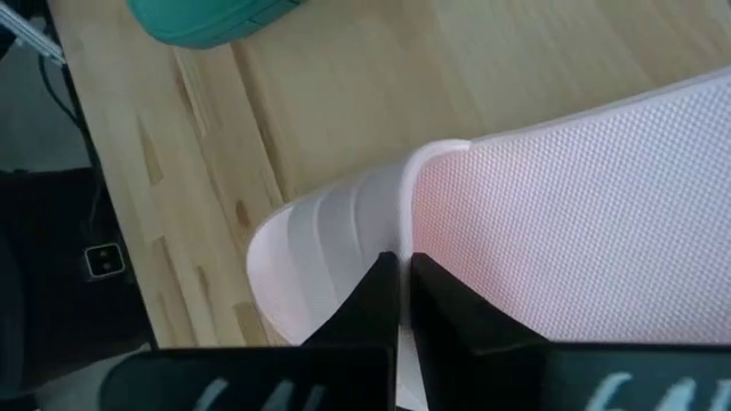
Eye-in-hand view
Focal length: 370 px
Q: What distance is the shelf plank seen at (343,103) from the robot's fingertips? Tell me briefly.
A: approx 11.7 in
